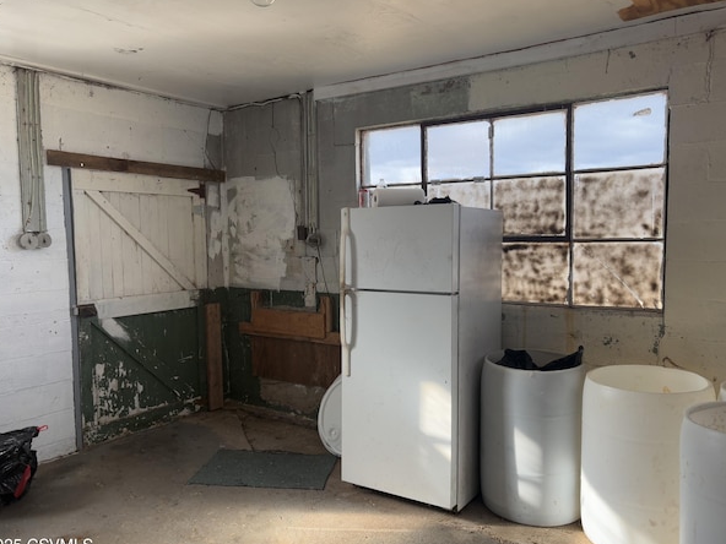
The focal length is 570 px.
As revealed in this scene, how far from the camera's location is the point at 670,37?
9.20ft

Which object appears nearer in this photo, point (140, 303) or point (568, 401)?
point (568, 401)

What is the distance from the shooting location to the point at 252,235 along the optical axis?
14.9ft

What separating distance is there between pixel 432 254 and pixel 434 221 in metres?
0.16

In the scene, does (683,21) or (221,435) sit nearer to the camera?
(683,21)

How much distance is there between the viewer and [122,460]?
144 inches

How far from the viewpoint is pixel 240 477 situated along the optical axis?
3383 millimetres

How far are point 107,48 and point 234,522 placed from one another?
8.76 ft

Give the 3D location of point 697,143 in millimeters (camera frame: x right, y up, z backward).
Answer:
(1627, 624, -2757)

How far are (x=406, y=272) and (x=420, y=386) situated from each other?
1.94 feet

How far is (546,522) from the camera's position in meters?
2.76

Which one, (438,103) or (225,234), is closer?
(438,103)

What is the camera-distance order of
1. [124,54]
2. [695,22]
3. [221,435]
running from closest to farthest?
[695,22]
[124,54]
[221,435]

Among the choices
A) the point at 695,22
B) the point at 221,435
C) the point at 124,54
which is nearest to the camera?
the point at 695,22

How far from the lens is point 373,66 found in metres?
3.57

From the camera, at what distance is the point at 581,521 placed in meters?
2.69

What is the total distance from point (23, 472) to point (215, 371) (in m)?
1.74

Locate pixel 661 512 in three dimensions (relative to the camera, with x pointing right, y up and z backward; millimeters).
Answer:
(1262, -1019, -2377)

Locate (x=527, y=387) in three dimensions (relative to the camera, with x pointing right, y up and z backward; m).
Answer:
(0.80, -0.56, -2.73)

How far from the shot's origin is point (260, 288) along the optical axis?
4.53 meters

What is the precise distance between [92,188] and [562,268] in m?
3.06

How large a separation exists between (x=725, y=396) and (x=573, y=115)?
1.63m

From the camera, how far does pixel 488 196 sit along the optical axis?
136 inches
